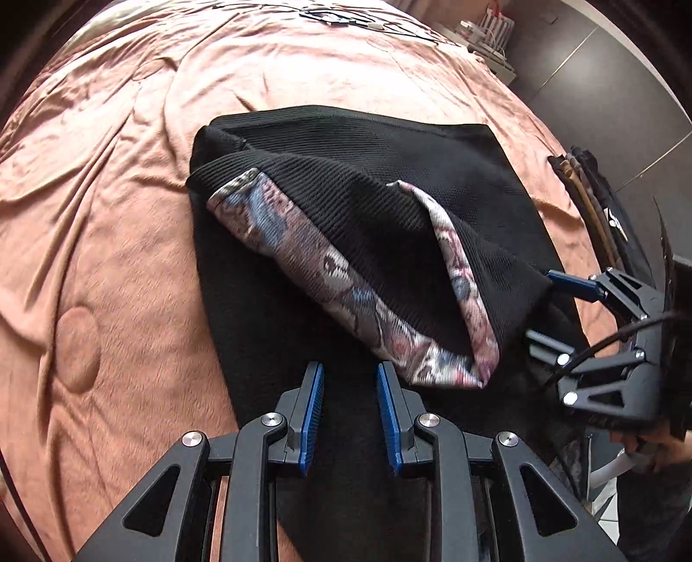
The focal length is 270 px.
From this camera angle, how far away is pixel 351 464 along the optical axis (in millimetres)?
115

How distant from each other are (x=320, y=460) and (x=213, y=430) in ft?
0.176

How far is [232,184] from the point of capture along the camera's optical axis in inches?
3.81

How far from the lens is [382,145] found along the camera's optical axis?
0.174m

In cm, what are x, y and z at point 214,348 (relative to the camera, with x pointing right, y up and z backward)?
(-6.5, -2.3, -11.8)

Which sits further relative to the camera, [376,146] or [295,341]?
[376,146]

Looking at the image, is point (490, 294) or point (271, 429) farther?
point (490, 294)

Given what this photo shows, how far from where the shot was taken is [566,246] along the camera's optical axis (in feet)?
0.783

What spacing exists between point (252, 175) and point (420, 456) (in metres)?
0.121

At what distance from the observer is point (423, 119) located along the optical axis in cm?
23.5

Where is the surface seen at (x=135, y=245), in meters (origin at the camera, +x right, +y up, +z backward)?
(-0.126, 0.033, -0.118)

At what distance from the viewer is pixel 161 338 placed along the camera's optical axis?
0.111 m

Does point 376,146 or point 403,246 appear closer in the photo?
point 403,246

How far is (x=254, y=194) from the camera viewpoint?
0.330 feet

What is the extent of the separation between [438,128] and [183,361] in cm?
27.7

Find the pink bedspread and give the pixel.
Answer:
[108, 194]

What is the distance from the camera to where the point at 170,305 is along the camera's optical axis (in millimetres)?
116

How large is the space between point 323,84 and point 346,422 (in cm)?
30.5
